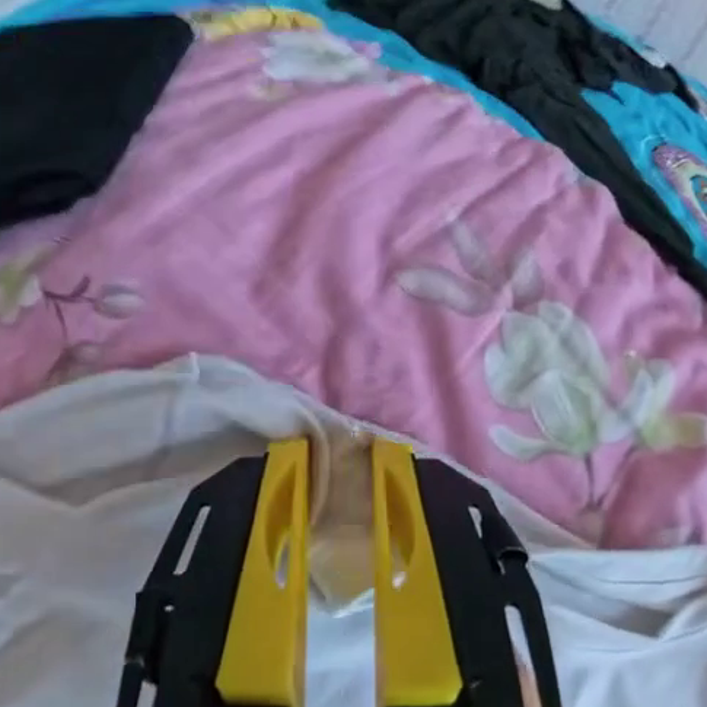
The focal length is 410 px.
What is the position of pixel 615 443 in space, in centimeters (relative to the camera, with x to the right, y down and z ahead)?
(15.2, 4.5, 20.4)

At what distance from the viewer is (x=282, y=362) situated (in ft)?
0.65

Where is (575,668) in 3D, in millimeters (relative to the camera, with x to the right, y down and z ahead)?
(115, 150, 146)

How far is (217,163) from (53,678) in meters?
0.30

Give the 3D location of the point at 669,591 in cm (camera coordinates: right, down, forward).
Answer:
(18.1, 12.0, 16.1)

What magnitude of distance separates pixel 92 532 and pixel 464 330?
0.20 metres

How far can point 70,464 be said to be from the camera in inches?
5.97

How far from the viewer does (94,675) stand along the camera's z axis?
11.1cm

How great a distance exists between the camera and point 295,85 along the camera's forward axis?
0.32m

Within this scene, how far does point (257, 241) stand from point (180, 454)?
0.417 feet

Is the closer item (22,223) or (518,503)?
(518,503)

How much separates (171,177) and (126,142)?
5.8 centimetres

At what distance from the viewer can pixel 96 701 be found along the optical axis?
106 mm

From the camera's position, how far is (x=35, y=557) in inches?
5.15

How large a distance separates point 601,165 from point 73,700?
554 mm

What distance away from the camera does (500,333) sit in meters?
0.22

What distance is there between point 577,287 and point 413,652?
0.845 feet

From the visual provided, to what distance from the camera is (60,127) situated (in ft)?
0.70

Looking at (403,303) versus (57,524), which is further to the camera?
(403,303)

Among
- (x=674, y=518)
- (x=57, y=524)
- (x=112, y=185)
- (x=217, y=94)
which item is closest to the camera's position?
(x=57, y=524)

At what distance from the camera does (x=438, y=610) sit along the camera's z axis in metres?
0.06

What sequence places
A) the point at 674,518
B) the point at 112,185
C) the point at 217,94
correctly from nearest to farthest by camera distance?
the point at 674,518
the point at 112,185
the point at 217,94
